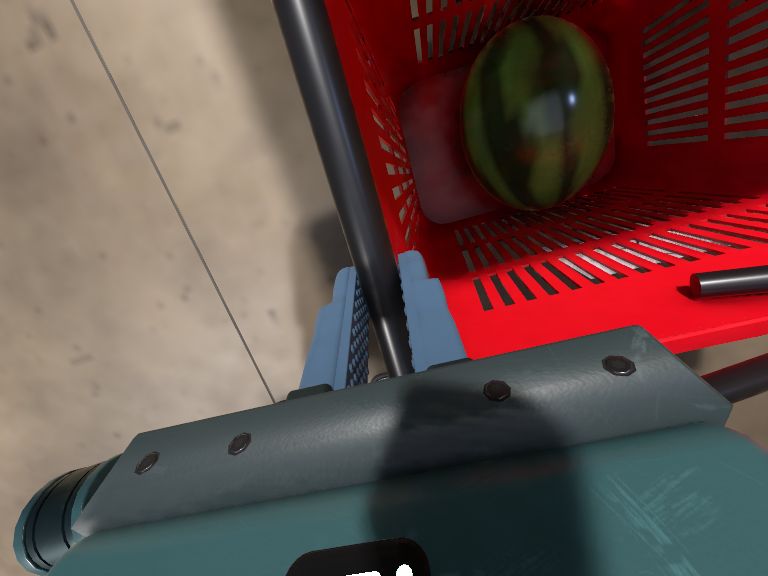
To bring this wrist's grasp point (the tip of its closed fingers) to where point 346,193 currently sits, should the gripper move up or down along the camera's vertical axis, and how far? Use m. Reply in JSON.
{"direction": "up", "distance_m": 0.030}

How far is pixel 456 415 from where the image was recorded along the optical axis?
0.181ft

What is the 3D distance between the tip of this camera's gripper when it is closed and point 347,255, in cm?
52.1

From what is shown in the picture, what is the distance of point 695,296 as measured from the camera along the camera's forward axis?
0.745 feet

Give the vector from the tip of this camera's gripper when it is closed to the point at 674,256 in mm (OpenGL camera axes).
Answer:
(261, 23, -135)

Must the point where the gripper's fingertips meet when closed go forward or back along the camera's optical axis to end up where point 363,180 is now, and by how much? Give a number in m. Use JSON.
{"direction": "back", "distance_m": 0.032}

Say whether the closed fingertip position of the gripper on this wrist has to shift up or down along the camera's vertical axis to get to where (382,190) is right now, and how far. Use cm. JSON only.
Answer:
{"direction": "up", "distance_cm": 6.0}

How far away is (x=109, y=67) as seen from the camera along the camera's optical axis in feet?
1.90

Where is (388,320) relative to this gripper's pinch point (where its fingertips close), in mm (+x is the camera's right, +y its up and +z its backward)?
(2, -19, 18)

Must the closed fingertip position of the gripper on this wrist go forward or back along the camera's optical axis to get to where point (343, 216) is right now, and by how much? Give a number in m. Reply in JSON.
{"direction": "back", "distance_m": 0.028}

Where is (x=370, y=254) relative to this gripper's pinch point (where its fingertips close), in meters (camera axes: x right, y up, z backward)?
(-0.005, 0.008, 0.026)

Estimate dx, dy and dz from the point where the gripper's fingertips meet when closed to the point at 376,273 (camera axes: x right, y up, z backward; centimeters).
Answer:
(-0.3, 0.1, 2.4)

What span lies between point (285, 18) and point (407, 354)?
130 millimetres

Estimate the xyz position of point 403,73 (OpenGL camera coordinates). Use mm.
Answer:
(31, 340, -506)

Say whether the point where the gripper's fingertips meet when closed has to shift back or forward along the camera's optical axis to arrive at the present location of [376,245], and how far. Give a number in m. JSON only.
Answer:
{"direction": "back", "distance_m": 0.026}

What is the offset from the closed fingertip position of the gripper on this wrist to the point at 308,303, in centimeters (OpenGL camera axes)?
(-16.4, -3.9, -54.6)

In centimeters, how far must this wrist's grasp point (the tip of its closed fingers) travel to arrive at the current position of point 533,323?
16.1

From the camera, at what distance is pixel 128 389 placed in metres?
0.78

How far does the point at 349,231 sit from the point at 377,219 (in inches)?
0.47

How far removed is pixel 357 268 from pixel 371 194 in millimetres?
30
